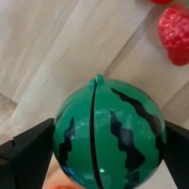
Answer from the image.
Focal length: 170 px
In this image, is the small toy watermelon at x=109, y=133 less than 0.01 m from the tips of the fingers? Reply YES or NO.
NO
